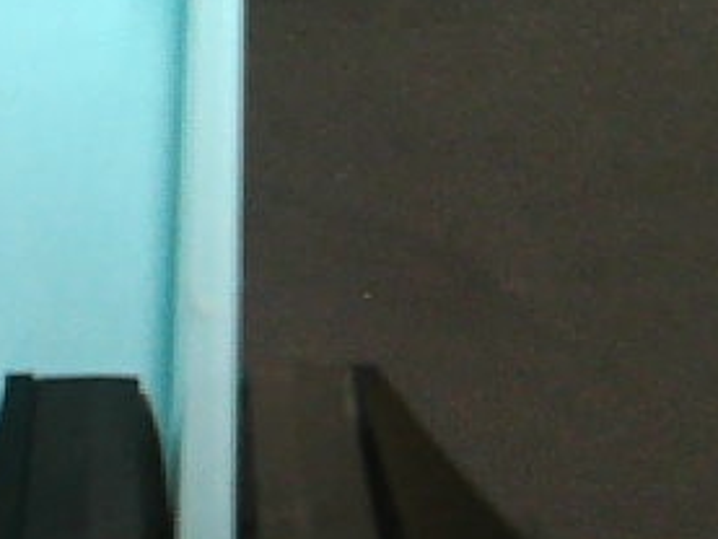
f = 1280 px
Of the dark grey belt at (600, 180) and the surface at (423, 491), the camera is closer to the surface at (423, 491).
The distance between the lens and the surface at (493, 255) is 63.2cm.
The image puts the surface at (208, 203) at a depth of 11.7cm.
In camera coordinates, the surface at (149, 161) has a depth of 22.9cm.
Seen from the camera, the surface at (581, 99) lies further off than the surface at (545, 392) by about 11.4cm.
The surface at (164, 327) appears at a camera distance of 21.6cm.
The actual distance between the dark grey belt at (600, 180) and the surface at (581, 99) is close to 5.7cm.
The segment joining the surface at (493, 255) and the surface at (545, 392) has a length of 7.7cm.
